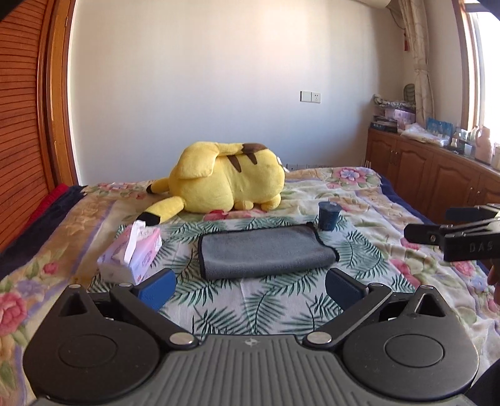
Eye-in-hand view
Which is physically smaller: the dark blue cup, or the pink tissue box at 141,240?
(A) the dark blue cup
(B) the pink tissue box
(A) the dark blue cup
As seen in the frame, should the pink tissue box at 141,240 be carried up or down to reach the yellow plush toy?
(A) up
(B) down
(A) up
Which way does the yellow plush toy need to move relative to the camera to reach the pink tissue box at 141,240, farther or closer?
(A) closer
(B) farther
(A) closer
Which horizontal direction does the yellow plush toy take toward the grey towel at 292,248 in this image, right or left?
(A) left
(B) right
(B) right
From the camera's view, compared with the pink tissue box at 141,240, is the grey towel at 292,248 right or left?
(A) left
(B) right
(B) right
